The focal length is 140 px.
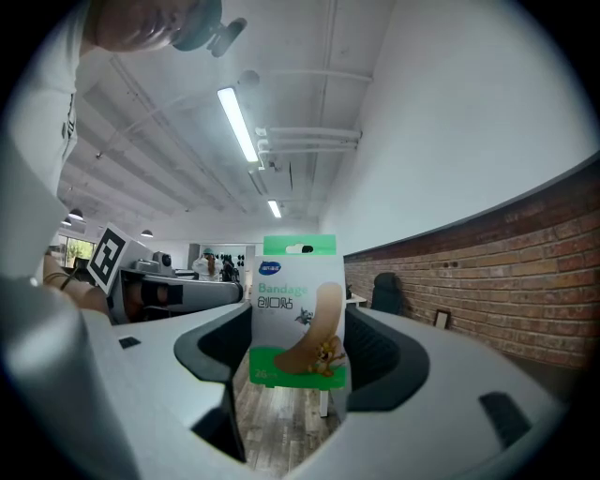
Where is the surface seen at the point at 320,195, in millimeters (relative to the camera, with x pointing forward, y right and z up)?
(3958, 563, 1155)

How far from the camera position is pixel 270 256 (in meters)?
0.10

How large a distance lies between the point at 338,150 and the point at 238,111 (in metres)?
1.40

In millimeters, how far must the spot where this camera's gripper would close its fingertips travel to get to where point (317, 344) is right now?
38

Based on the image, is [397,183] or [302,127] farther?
[302,127]

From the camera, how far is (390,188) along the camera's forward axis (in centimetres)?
111.2

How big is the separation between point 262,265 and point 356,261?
8.071 feet

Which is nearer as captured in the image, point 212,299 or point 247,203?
point 212,299

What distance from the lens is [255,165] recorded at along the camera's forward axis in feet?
7.30

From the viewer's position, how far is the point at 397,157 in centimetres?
94.8

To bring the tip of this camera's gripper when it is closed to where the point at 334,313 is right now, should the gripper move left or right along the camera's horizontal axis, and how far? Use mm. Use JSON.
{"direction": "right", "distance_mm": 29}

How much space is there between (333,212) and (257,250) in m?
3.54

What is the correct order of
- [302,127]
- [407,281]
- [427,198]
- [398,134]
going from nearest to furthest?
[427,198]
[398,134]
[407,281]
[302,127]

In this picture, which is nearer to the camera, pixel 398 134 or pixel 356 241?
pixel 398 134

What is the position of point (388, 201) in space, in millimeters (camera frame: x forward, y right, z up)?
(1161, 813, 317)

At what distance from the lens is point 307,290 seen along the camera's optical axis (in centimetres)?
9.0

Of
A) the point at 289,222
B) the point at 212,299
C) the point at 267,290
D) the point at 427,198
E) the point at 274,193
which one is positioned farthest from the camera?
the point at 289,222

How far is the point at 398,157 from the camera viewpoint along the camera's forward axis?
3.063 ft

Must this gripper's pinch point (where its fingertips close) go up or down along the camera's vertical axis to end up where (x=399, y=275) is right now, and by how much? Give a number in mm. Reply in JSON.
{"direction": "down", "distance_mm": 335}

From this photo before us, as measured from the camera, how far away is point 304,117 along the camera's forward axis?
1754mm

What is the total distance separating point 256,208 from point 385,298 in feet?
17.43

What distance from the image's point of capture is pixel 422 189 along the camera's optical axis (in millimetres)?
745

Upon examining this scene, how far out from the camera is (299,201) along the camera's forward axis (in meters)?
4.41

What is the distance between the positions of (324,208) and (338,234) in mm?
1655

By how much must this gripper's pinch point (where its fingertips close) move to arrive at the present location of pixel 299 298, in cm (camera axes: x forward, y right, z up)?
(-1.8, 0.6, 1.1)

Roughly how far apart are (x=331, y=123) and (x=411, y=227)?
6.030ft

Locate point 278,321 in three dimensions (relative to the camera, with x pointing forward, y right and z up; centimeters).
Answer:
(8.3, -1.4, -5.6)
